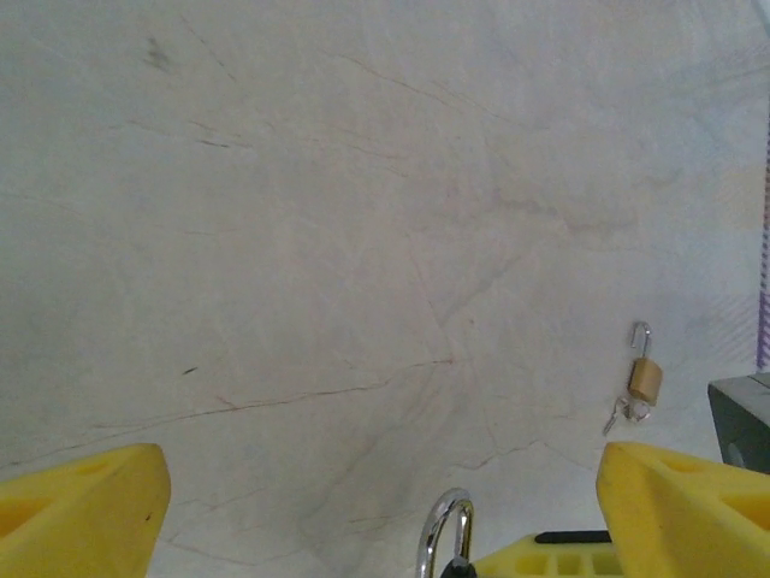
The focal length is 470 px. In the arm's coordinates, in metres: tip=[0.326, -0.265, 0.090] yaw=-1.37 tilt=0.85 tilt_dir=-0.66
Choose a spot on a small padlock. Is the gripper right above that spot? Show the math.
Small padlock: pixel (645, 382)
Spot straight below the gripper: (235, 416)
Gap right in the image ≈ 0.274 m
Gap up in the image ≈ -0.015 m (as if seen from straight overhead; perspective puts the point's pixel above the landing spot)
Image right, in the arm's axes = (cos(yaw), sin(yaw)) = (cos(-1.37), sin(-1.37)) = (0.199, -0.980)
Image up, in the arm's axes = (-sin(yaw), cos(yaw)) = (0.980, 0.199)
Move = gap right × image right + gap up × image up = 0.274 × (0.199, -0.980) + (-0.015) × (0.980, 0.199) = (0.040, -0.272) m
Goal = tip + move = (0.326, -0.265) + (0.040, -0.272) = (0.366, -0.537) m
Length of the move = √(0.040² + (-0.272)²) = 0.275 m
Lined up (within 0.02 m)? 0.275 ≥ 0.02, so no
